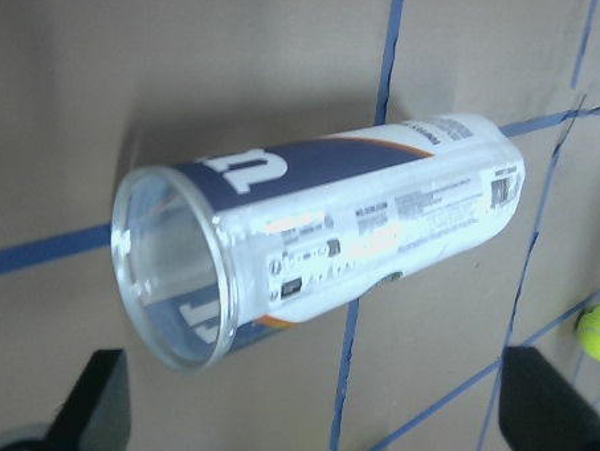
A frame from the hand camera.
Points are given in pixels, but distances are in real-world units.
The distance from pixel [305, 441] to pixel [571, 305] is 422 millimetres.
Relative to pixel [187, 360], pixel [305, 441] is further back by 184 millimetres.
In this image, the depth of pixel [571, 305] is roughly 706 millimetres.
The camera sees pixel [20, 158] at a depth of 211 millimetres.
